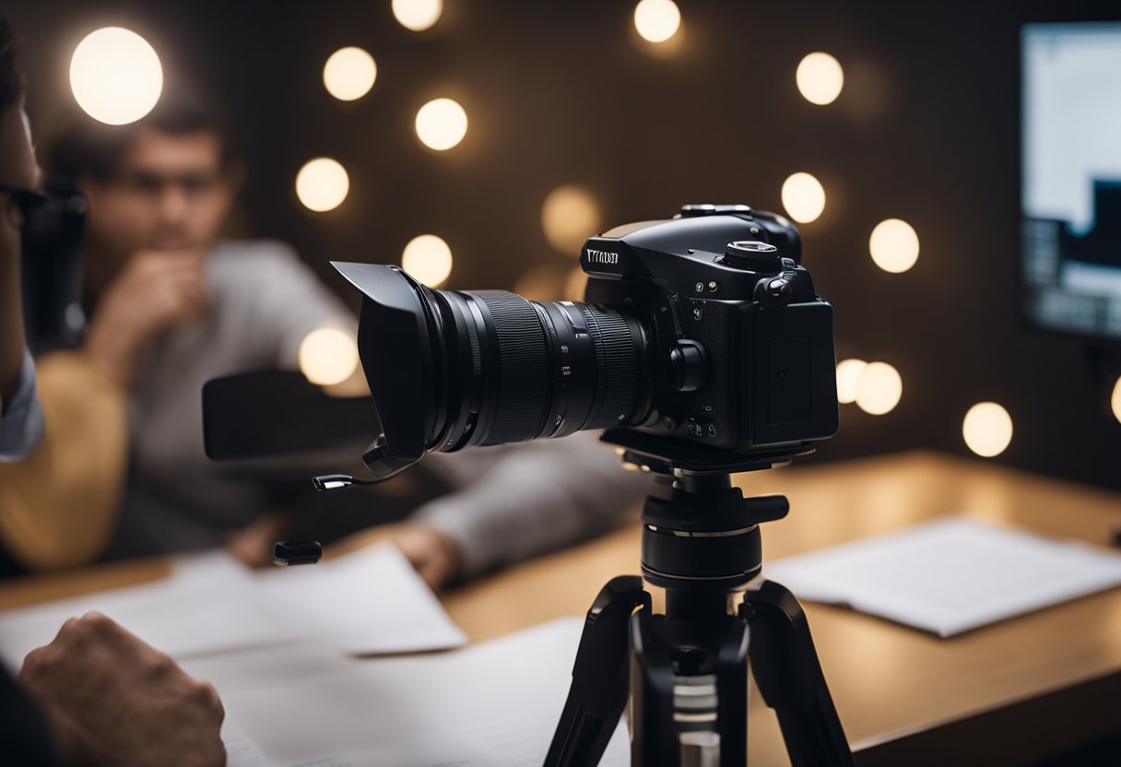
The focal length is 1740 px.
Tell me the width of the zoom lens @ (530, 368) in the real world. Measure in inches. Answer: 2.7 in
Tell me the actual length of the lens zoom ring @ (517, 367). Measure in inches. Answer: 2.9 in
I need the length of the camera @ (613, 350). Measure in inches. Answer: 9.4 in
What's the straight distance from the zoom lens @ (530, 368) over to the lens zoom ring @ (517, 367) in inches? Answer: 0.3 in
